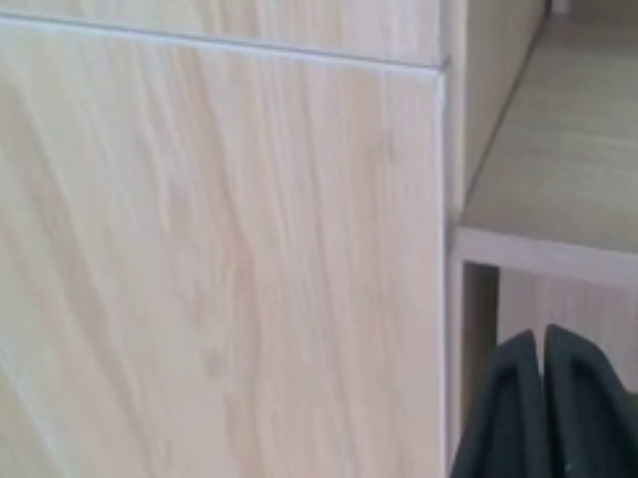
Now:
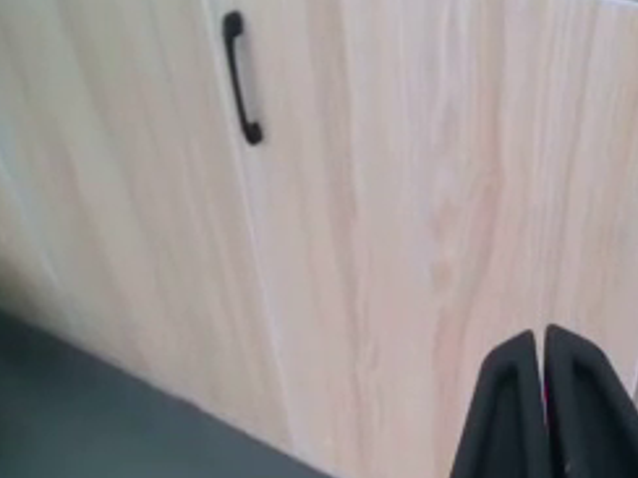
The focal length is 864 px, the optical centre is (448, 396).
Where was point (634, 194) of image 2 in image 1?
[393, 254]
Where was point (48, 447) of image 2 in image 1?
out of view
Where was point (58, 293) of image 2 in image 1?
out of view
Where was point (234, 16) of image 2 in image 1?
out of view
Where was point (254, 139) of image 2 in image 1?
out of view
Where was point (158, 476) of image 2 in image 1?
out of view
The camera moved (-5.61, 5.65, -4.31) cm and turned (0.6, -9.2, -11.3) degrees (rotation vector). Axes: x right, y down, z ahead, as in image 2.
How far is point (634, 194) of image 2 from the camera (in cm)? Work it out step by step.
Same point in image 1: (393, 254)
Lens distortion: small
With the camera's turn undone = (393, 254) rotated by (-0.6, 9.2, 11.3) degrees = (559, 268)
Disparity in x = 559 - 634 = -75 px
Pixels from centre = 559 - 448 = 111 px
Depth = (focal length * move right - pixels from centre * move ahead) / disparity = (864 * (-5.61) - 111 * (-4.31)) / (-75) = (-4847.04 - (-478.41)) / (-75) = -4368.63 / (-75) = 58.2 cm
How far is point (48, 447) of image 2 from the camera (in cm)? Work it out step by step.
Same point in image 1: out of view, so can't triangulate
Depth by eye: about 103.6 cm
